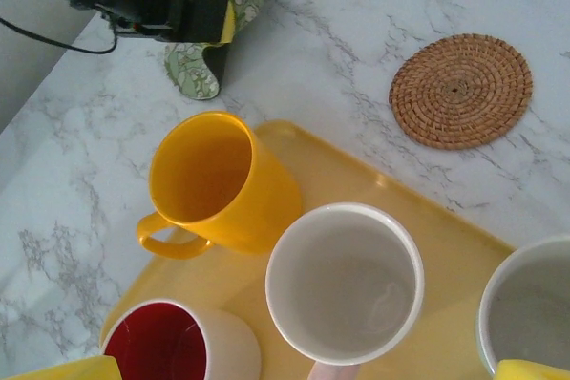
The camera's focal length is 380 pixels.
If motion from the pale cup near x=554, y=310's position to the white cup near x=345, y=282's position continued one more equal step, would it end up to the left or right of the white cup near x=345, y=282? left
Scanning the image column by column from left to right, which do you reach first, the white cup near x=345, y=282 or the pale cup near x=554, y=310? the white cup
Does hugging the right side of the frame give more or less clearance from the woven coaster near x=460, y=91 than hugging the left side? less
